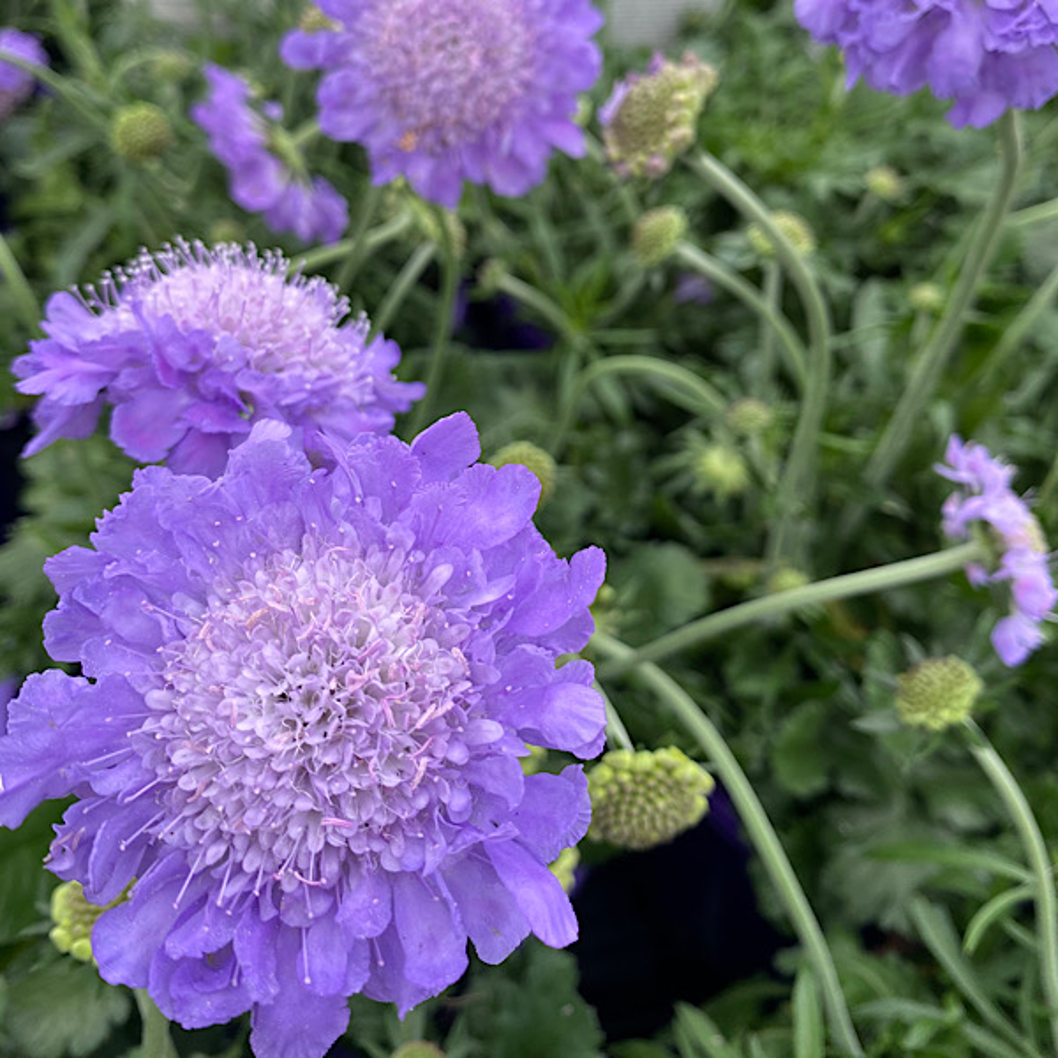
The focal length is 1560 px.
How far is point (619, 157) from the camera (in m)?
0.214
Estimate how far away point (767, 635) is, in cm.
24.4
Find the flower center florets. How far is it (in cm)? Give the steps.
Position in the image: (314, 716)
Endpoints: (201, 864), (438, 568)
Apparent span = sqrt((438 - 201)^2 + (864 - 568)^2) = 379 px
True span ≈ 3.7 cm
Depth = focal length * true span / apparent span = 1560 * 3.7 / 379 = 15.2 cm
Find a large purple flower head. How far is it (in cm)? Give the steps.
Position in the image: (207, 358)
Endpoints: (13, 365), (397, 355)
Apparent span = sqrt((397 - 13)^2 + (365 - 355)^2) = 384 px
True span ≈ 4.4 cm
Depth = focal length * true span / apparent span = 1560 * 4.4 / 384 = 17.9 cm
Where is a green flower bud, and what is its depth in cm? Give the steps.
Position in the image: (656, 115)
Endpoints: (616, 168), (700, 60)
Apparent span = sqrt((700 - 616)^2 + (168 - 60)^2) = 137 px
True span ≈ 1.8 cm
Depth = focal length * true span / apparent span = 1560 * 1.8 / 137 = 20.5 cm
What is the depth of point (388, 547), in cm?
15.4
